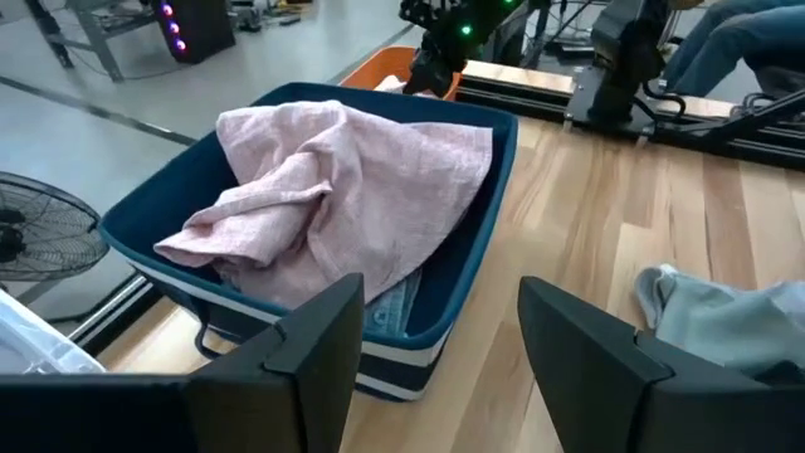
the light pink cloth at pixel (347,203) z-depth ... 33.2cm
end effector advance needed to reach the navy bin at pixel (185,186) ... 25.9cm
left/right shift for the light pink cloth at pixel (347,203) ... Left 5.8cm
the navy bin at pixel (185,186) L-R distance from jaws ... Left 20.9cm
